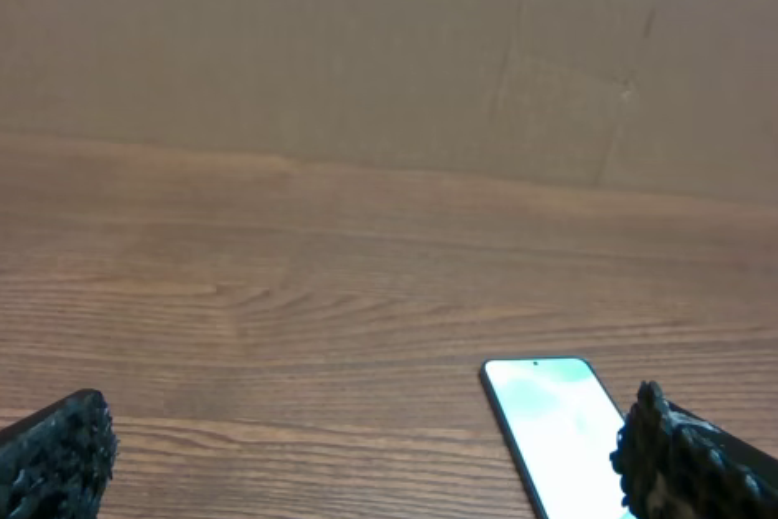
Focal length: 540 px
Which way is the phone from the hand, and how far along each of the hand's axes?
A) right 10.8 cm; down 16.5 cm; forward 16.2 cm B) left 10.8 cm; down 16.5 cm; forward 16.2 cm C) right 10.8 cm; up 16.5 cm; forward 16.2 cm D) left 10.8 cm; up 16.5 cm; forward 16.2 cm

A

